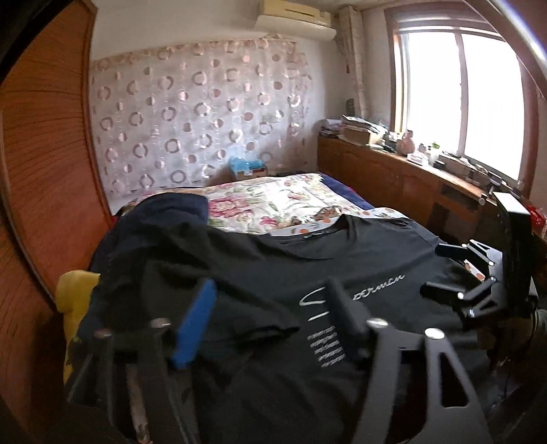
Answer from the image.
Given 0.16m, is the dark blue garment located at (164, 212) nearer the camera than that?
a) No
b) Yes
a

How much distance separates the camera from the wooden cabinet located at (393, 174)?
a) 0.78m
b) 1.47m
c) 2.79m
b

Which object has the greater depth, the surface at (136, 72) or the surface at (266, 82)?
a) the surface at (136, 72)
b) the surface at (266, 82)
b

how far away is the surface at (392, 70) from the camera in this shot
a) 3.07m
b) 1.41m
b

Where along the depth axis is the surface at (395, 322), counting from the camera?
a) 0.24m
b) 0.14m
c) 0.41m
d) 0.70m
a

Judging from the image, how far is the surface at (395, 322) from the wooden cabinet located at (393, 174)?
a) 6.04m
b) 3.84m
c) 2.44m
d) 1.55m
d

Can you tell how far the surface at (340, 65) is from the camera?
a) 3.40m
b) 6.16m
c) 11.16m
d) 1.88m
d

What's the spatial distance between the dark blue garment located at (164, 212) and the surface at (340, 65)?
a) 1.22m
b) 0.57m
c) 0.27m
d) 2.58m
d

